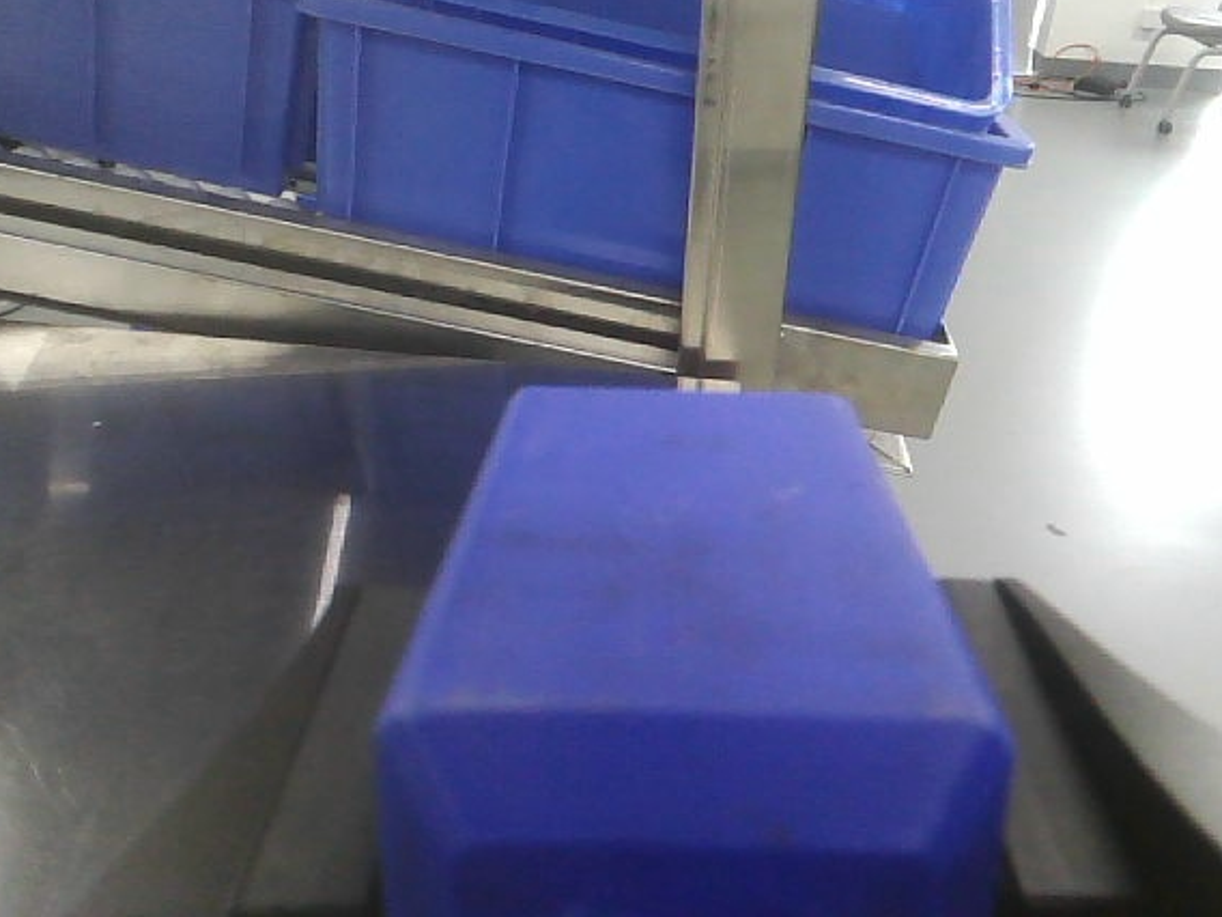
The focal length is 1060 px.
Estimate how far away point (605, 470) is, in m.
0.104
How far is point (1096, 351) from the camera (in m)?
2.387
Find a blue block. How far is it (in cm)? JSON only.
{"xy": [689, 692], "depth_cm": 7.2}
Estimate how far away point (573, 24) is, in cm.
67.2
